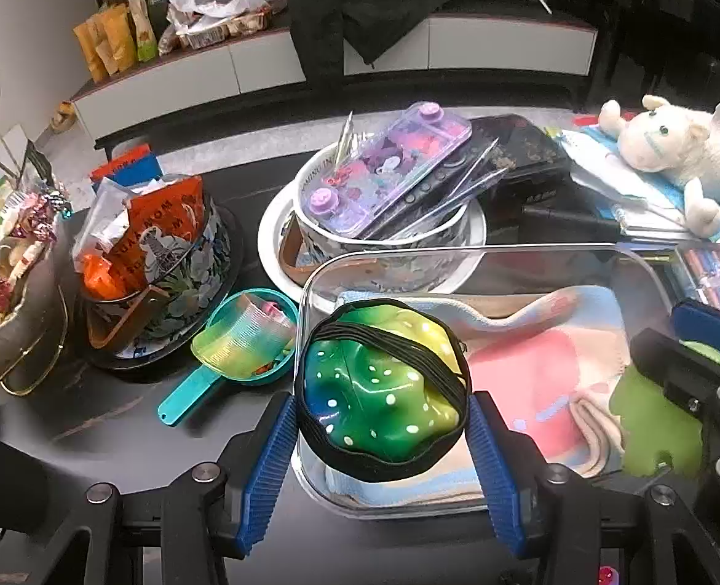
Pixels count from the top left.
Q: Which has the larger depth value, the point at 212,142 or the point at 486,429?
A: The point at 212,142
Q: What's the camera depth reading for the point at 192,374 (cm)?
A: 26.8 cm
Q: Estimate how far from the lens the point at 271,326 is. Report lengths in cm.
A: 26.0 cm
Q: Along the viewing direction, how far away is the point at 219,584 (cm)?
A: 4.7 cm
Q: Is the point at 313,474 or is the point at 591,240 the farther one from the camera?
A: The point at 591,240
